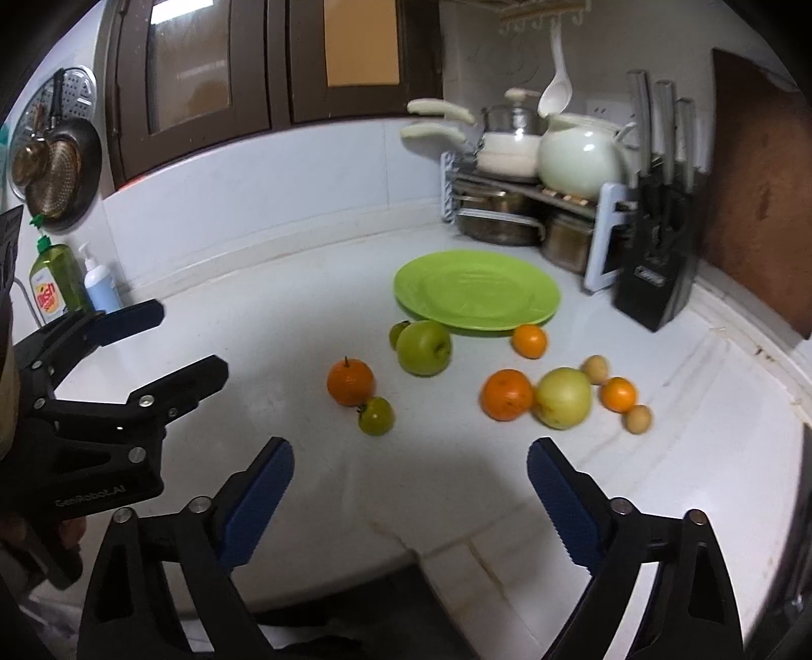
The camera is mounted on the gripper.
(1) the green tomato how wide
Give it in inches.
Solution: 1.1 inches
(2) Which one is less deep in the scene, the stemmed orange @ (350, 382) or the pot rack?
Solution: the stemmed orange
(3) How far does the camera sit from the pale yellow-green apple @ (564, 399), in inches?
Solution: 8.4 inches
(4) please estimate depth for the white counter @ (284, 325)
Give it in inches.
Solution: 14.7 inches
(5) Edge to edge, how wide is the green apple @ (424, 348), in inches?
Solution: 2.0 inches
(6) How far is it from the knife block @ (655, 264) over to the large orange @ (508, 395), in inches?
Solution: 11.6 inches
